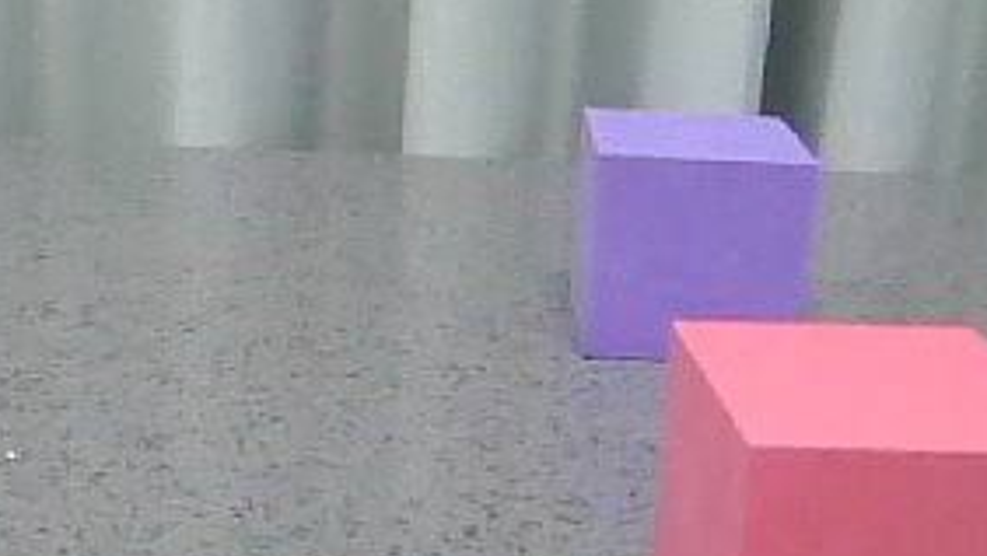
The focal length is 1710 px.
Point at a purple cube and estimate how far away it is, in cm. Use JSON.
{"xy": [691, 232], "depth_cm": 47.6}
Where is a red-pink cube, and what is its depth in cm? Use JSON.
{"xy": [876, 543], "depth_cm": 28.6}
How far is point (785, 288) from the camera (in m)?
0.481
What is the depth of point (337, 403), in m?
0.448
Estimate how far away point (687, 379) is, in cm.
32.2
